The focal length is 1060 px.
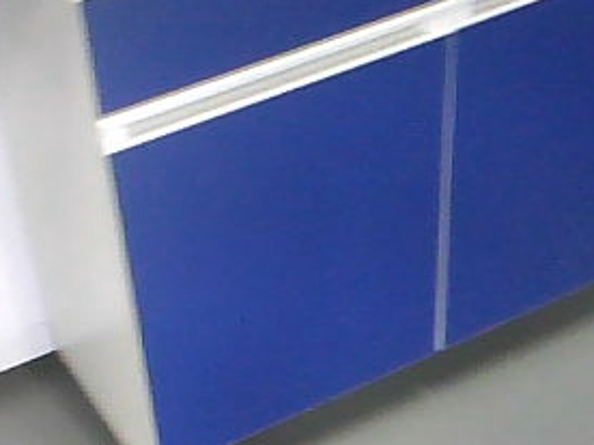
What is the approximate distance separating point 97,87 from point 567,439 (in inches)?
27.90

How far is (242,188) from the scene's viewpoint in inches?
41.56

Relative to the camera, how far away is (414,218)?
120.5 cm

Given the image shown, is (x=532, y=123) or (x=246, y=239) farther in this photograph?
(x=532, y=123)

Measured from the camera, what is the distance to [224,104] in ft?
3.288

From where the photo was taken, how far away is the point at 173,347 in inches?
43.23

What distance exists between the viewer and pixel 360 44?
1058mm

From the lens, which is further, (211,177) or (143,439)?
(143,439)

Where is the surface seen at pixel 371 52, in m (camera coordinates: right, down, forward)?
(0.070, -0.164, 1.069)

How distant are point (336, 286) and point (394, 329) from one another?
12.3 cm

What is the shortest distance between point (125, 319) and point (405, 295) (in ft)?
1.136

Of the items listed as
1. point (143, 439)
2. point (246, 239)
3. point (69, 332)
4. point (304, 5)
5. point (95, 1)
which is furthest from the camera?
point (69, 332)

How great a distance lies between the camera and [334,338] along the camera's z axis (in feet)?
4.023

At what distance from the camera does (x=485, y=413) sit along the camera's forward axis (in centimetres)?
132.7

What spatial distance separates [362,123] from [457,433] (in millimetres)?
423

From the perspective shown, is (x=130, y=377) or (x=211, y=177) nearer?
(x=211, y=177)

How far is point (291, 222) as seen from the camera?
3.639ft

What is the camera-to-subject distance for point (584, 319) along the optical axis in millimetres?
1461

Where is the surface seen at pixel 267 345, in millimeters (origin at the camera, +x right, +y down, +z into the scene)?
(-30, 135, 1173)

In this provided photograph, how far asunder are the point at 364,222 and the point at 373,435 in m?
0.295

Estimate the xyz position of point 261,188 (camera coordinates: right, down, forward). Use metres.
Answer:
(-0.034, -0.034, 1.068)

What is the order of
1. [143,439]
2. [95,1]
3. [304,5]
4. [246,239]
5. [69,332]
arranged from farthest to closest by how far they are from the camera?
[69,332]
[143,439]
[246,239]
[304,5]
[95,1]

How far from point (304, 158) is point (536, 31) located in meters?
0.286
